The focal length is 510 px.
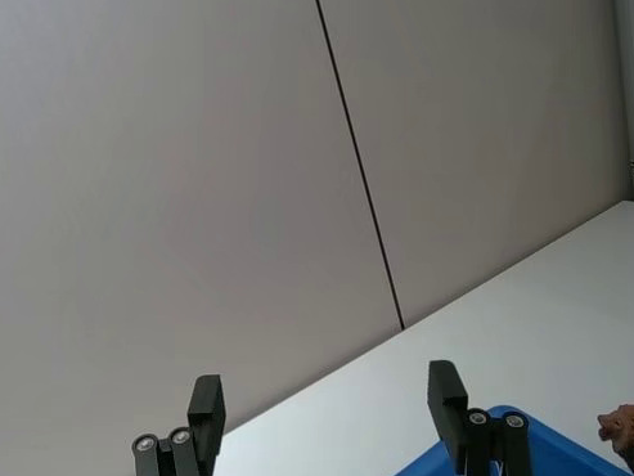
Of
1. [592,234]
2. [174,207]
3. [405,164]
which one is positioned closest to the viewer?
[174,207]

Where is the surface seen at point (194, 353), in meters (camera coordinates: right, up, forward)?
(-0.122, -0.115, 0.508)

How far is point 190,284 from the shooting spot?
1.615 ft

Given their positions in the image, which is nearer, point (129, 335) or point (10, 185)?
point (10, 185)

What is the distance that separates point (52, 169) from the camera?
1.363 feet

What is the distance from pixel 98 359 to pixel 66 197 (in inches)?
6.00

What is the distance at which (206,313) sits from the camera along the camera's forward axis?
505 millimetres

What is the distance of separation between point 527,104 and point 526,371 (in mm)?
343

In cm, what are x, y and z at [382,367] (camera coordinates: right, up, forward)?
(7.1, -14.1, 56.5)

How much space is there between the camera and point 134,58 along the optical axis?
0.43m

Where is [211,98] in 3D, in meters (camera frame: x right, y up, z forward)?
(-0.099, 0.131, 0.466)

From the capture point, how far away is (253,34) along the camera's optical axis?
472 mm

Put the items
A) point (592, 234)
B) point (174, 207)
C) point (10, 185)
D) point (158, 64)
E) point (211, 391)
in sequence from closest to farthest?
point (211, 391), point (10, 185), point (158, 64), point (174, 207), point (592, 234)

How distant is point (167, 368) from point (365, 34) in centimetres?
39.7

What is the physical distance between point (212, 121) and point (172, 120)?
0.04 m

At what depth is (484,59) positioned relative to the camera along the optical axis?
0.60 metres

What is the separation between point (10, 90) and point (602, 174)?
75.2cm

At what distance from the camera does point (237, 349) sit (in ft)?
1.74

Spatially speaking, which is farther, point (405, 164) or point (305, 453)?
point (405, 164)

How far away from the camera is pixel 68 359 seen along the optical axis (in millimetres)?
452

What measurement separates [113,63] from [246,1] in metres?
0.14

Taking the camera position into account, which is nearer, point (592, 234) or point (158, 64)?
point (158, 64)

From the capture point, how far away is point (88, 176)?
1.409 ft
